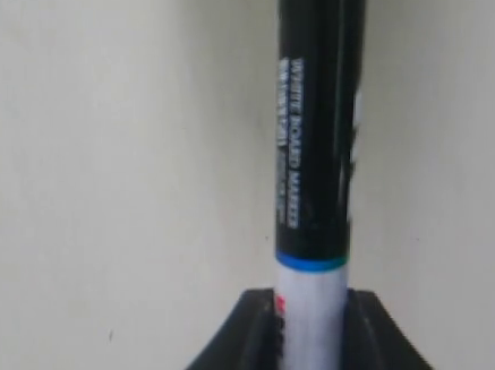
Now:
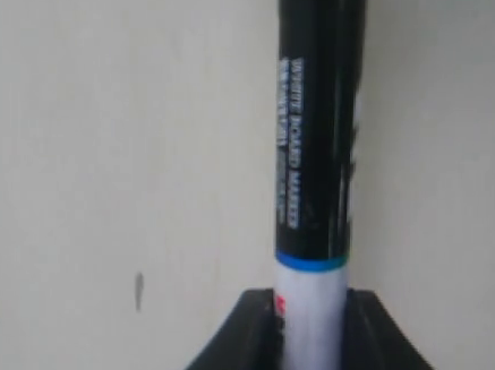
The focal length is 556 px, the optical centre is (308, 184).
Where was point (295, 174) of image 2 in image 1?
moved
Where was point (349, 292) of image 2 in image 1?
on the gripper
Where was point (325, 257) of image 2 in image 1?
moved
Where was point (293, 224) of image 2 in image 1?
moved
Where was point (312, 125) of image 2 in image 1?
moved
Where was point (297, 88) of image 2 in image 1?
moved
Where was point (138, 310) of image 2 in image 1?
out of view
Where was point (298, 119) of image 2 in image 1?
moved
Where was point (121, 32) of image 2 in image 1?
out of view
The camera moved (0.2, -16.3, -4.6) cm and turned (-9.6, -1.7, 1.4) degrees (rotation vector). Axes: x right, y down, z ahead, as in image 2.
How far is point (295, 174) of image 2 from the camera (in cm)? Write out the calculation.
In image 1: it moved, so can't triangulate
Estimated depth ≈ 9.0 cm
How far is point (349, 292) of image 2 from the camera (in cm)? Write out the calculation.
In image 1: it moves with the camera, so can't triangulate
Estimated depth ≈ 11.3 cm
